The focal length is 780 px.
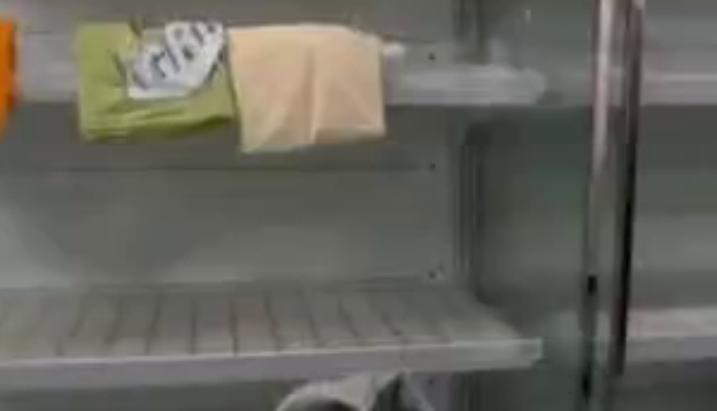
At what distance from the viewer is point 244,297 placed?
1271 mm

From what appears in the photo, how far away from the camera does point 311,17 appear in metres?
1.393

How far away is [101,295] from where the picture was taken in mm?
1278

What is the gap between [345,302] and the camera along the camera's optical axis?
1266mm

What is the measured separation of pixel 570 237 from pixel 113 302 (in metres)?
0.714

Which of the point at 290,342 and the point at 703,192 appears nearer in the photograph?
the point at 290,342

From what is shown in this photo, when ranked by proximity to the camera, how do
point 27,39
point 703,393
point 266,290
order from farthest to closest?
point 703,393 > point 266,290 > point 27,39

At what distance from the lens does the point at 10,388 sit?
94.7 centimetres

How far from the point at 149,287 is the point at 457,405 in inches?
23.52

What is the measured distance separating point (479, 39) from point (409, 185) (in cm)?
28.2

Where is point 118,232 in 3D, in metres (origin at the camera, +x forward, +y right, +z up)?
(1.323, -0.410, -0.048)

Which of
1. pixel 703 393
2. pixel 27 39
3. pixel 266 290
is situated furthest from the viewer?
pixel 703 393

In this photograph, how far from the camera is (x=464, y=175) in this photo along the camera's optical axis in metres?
1.418

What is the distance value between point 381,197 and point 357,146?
0.099m

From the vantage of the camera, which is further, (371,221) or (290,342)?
(371,221)

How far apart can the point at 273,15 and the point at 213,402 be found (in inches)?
27.01

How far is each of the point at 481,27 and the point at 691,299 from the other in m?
0.594

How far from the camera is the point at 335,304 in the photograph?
124.9 cm

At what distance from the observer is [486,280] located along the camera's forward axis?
138.7cm

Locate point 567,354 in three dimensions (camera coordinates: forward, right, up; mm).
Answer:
(1042, 280, -201)

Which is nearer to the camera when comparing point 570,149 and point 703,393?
point 570,149

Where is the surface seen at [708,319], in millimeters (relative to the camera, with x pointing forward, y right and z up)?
(1219, 548, -178)

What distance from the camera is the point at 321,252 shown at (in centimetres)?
138.9
